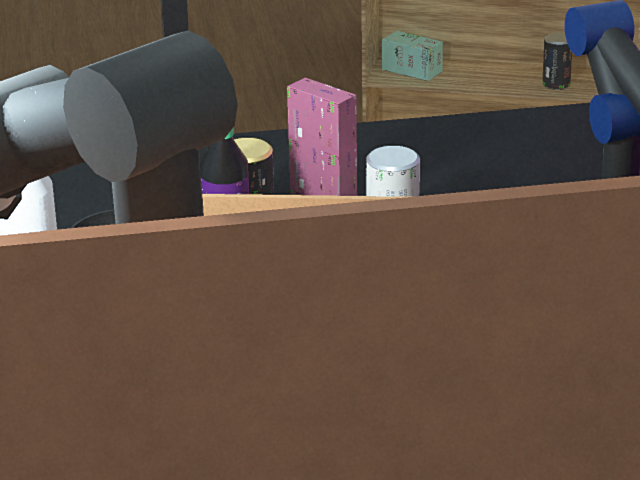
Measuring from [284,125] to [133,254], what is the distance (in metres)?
3.326

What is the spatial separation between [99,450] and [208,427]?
10.0 cm

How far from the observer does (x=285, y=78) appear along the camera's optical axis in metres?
5.116

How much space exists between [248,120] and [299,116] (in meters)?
2.351

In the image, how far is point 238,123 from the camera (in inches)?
191.46

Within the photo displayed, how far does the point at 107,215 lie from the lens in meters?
2.501

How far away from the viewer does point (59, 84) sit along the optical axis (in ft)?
5.643

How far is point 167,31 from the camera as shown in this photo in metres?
3.571

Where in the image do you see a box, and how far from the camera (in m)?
(322, 139), 2.524 m

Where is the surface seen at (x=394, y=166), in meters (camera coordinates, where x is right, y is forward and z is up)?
(0.102, 2.469, 0.100)

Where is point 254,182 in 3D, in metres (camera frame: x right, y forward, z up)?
(-0.091, 2.514, 0.080)

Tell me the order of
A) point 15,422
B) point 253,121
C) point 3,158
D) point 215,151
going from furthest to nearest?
point 253,121, point 215,151, point 3,158, point 15,422

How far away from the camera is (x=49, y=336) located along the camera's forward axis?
61.50 inches

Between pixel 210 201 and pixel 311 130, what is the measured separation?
224 millimetres

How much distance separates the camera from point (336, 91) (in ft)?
8.239

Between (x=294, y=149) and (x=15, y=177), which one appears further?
(x=294, y=149)

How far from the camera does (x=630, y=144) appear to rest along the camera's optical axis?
242.8 cm

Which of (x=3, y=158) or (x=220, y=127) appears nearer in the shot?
(x=220, y=127)
